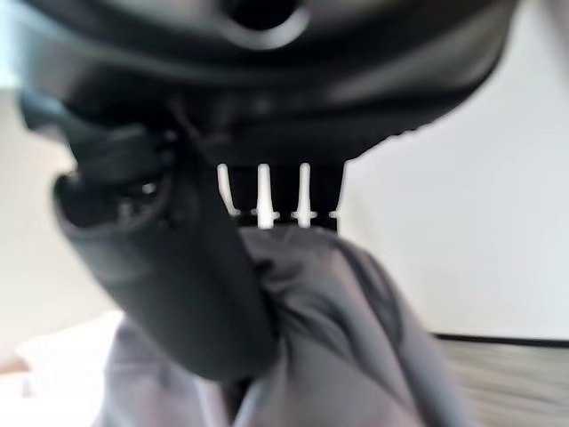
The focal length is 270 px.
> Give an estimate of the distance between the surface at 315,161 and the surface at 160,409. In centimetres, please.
Estimated: 10.9 cm.
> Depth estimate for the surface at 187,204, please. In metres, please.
Roughly 0.058 m.
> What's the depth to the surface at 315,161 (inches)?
The depth is 3.2 in.
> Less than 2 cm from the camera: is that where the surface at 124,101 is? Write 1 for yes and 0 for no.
0
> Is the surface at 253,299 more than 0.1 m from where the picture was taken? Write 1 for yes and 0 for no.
0
